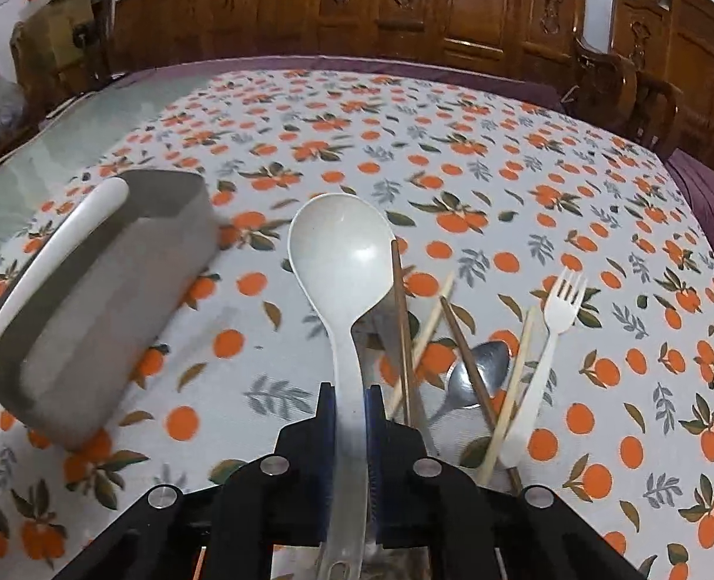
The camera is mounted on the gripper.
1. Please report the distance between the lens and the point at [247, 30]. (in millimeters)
That's 1116 mm.
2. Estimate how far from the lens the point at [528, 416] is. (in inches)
It's about 7.0 in away.
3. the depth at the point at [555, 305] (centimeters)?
Depth: 22.5 cm.
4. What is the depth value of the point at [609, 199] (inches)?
Maybe 12.8 in.
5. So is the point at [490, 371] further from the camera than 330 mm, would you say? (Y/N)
N
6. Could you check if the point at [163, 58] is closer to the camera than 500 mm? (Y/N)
N
